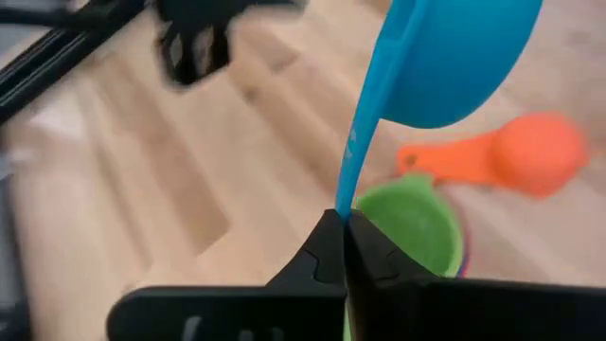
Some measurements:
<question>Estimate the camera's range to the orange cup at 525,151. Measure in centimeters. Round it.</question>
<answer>22 centimeters.</answer>
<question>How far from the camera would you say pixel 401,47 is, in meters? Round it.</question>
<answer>0.08 meters.</answer>
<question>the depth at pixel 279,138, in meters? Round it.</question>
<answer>0.32 meters.</answer>
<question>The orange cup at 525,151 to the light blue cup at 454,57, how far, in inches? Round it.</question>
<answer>7 inches.</answer>
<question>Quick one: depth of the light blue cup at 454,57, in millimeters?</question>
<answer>89 millimeters.</answer>
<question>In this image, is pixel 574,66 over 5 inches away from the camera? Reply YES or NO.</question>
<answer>YES.</answer>
